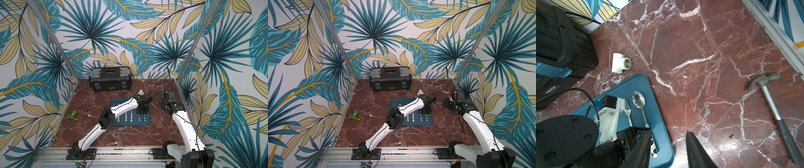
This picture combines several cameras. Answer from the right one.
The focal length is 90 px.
Along the approach vector, what's the offset from the TCP to the hammer at 773,106? No need to be exact. Tell me briefly.
Answer: 101 mm.
how far sideways is the white tee fitting at 620,63 from the tool tip
No need to be exact. Reply in plain English.
Answer: 157 mm left to line up with the white tee fitting at 620,63.
what's the forward distance to the white tee fitting at 620,63 from the fingertips along the tool axis
No need to be exact. Tell me briefly.
Answer: 237 mm.
Does the hammer at 773,106 appear on the left or right relative to the tool tip? Tell me briefly.
Answer: Hmm, right.
